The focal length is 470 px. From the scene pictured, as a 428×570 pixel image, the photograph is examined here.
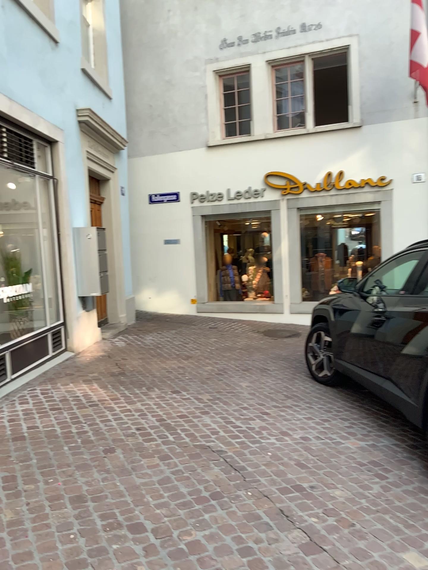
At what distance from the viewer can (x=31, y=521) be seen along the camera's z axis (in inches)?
93.1

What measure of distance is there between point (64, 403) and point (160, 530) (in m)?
2.10

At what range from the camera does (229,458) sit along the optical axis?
318cm

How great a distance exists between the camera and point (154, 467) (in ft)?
9.78

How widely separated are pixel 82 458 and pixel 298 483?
138 centimetres

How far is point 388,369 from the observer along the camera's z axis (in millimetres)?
3848

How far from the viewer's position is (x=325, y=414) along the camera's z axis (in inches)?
167

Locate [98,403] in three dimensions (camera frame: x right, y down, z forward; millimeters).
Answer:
(-1029, 1056, 4168)

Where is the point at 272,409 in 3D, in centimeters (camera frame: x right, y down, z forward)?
(52, 114, 427)

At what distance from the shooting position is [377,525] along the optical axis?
8.13ft

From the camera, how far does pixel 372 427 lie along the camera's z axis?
400cm

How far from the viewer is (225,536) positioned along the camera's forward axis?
2289 mm

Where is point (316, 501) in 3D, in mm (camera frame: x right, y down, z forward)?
(578, 1239, 2688)

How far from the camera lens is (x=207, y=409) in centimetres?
416

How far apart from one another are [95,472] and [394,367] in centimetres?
238
